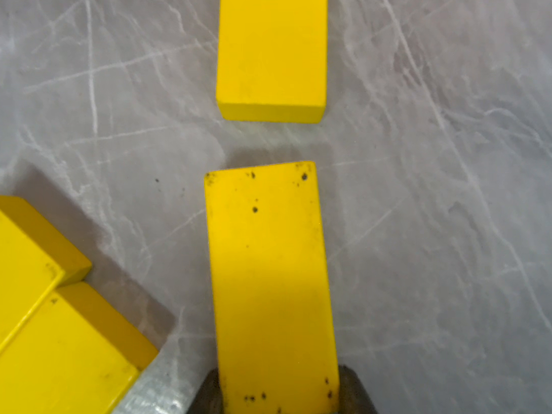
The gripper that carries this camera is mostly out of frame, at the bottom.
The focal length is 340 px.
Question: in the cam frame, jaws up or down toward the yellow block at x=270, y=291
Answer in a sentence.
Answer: To aim directly at the yellow block at x=270, y=291, the end effector must shift, in its own camera frame, up.

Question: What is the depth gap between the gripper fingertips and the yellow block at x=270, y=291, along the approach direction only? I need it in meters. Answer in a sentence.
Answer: For the fingertips to be even with the yellow block at x=270, y=291, the arm must advance 0.005 metres.

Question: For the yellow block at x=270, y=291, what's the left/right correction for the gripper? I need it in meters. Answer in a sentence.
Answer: Relative to the jaws, the side-to-side position of the yellow block at x=270, y=291 is 0.004 metres left.

